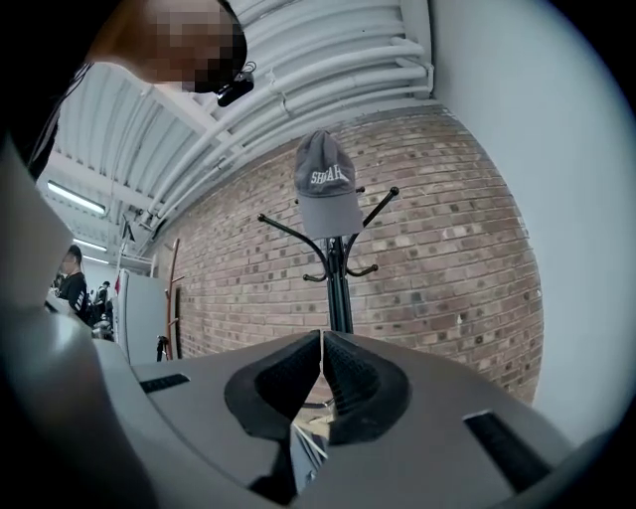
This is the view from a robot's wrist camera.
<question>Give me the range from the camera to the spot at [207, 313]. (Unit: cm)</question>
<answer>94.3 cm.</answer>
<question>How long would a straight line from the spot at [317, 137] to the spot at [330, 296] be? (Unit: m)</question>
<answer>0.365 m.</answer>
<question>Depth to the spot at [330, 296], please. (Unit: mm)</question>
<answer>370 mm.</answer>
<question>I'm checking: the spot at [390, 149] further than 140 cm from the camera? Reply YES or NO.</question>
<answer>NO.</answer>
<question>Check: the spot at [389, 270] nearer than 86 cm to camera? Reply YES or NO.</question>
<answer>YES.</answer>
